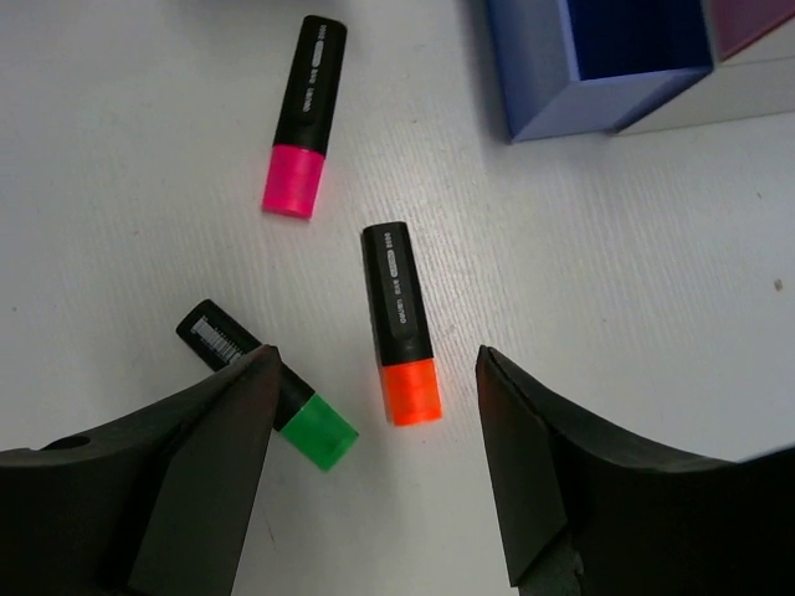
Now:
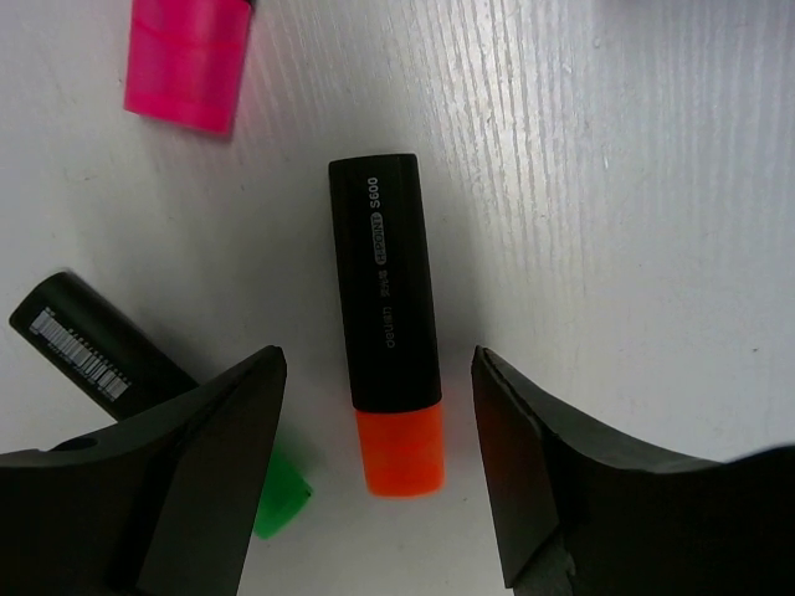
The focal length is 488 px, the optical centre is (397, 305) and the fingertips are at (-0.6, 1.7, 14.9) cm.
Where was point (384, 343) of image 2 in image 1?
[399, 320]
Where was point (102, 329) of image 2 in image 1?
[231, 329]
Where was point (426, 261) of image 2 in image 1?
[417, 275]
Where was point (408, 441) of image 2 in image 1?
[414, 381]
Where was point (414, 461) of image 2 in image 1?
[418, 397]
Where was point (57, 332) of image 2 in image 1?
[208, 330]
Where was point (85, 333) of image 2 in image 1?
[223, 330]
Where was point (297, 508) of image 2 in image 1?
[349, 445]
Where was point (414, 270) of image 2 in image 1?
[412, 279]
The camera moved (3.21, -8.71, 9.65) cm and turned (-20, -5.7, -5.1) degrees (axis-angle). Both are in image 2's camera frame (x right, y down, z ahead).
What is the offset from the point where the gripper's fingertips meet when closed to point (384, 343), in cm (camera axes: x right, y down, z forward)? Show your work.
Match in image 1: (399, 320)
Lens distortion: small
With the camera's turn undone = (399, 320) rotated by (20, 5.7, 5.1) degrees = (456, 146)
Parallax in y = 146 - 343 = -197 px
Pixels from centre = 146 - 305 = -159 px
Depth = (focal length * move down - pixels from centre * move ahead) / parallax = (488 * (-8.71) - (-159) * 9.65) / (-197) = (-4250.48 - (-1534.35)) / (-197) = -2716.13 / (-197) = 13.8 cm
Right of the camera = (x - centre x) * depth / focal length = (384 - 397) * 13.8 / 488 = -0.4 cm
Down from the camera = (y - centre y) * depth / focal length = (343 - 305) * 13.8 / 488 = 1.1 cm
From the fingertips = (right, down, depth) - fingertips = (-0.4, 1.1, 13.8) - (-0.6, 1.7, 14.9) = (0.2, -0.6, -1.1) cm
Between the fingers? maybe
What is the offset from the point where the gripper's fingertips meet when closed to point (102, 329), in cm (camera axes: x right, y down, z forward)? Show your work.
Match in image 1: (231, 329)
Lens distortion: small
With the camera's turn undone = (231, 329) rotated by (20, 5.7, 5.1) degrees = (283, 143)
Parallax in y = 143 - 329 = -186 px
Pixels from centre = 143 - 305 = -162 px
Depth = (focal length * move down - pixels from centre * move ahead) / parallax = (488 * (-8.71) - (-162) * 9.65) / (-186) = (-4250.48 - (-1563.3)) / (-186) = -2687.18 / (-186) = 14.4 cm
Right of the camera = (x - centre x) * depth / focal length = (102 - 397) * 14.4 / 488 = -8.7 cm
Down from the camera = (y - centre y) * depth / focal length = (329 - 305) * 14.4 / 488 = 0.7 cm
From the fingertips = (right, down, depth) - fingertips = (-8.7, 0.7, 14.4) - (-0.6, 1.7, 14.9) = (-8.1, -1.0, -0.5) cm
Between the fingers? no
